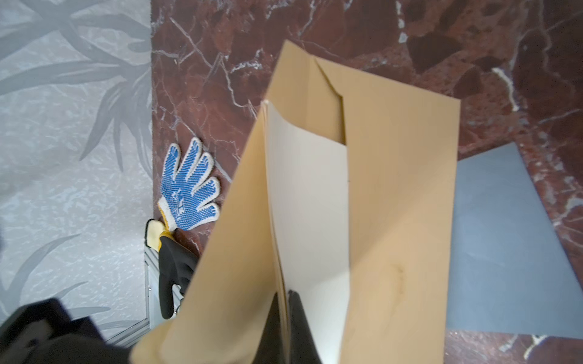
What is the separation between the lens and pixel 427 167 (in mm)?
143

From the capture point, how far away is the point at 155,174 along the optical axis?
1.499 feet

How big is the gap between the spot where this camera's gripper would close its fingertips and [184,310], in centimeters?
4.3

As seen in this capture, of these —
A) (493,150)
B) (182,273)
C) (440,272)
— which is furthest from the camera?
(182,273)

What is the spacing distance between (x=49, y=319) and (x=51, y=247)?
491 mm

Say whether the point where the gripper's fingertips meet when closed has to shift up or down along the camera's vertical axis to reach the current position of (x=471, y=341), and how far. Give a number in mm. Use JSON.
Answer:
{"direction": "down", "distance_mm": 56}

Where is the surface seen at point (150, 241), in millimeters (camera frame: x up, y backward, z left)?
(-125, -466, 305)

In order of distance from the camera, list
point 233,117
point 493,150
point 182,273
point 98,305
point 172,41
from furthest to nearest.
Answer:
point 98,305 → point 182,273 → point 172,41 → point 233,117 → point 493,150

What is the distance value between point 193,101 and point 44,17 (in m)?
0.262

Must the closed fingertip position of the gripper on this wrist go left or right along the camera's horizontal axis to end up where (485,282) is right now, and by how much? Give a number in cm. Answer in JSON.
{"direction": "right", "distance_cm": 13.5}

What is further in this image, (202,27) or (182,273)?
(182,273)

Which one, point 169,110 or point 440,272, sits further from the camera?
point 169,110

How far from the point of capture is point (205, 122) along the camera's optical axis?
314 mm

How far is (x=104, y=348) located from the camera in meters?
0.084

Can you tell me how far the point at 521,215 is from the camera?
0.408ft

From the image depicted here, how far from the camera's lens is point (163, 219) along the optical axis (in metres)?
0.461

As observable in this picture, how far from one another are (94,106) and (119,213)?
0.233 metres

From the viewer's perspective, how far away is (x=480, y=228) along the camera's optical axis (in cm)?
13.6

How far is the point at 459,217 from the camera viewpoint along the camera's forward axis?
0.466 feet

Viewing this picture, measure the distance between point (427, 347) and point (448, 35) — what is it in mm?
210

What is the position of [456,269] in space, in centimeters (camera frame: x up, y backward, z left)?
(-5.8, -14.7, -12.3)

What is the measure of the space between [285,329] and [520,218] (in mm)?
156

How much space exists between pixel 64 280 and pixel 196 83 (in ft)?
1.703

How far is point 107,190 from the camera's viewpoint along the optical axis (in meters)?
0.461

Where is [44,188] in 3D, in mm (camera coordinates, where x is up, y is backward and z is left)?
(-10, -385, 454)

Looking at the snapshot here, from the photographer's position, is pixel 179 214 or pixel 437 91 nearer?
pixel 437 91

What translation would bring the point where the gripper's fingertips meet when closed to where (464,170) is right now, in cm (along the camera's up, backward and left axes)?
(5.9, -4.2, -12.0)
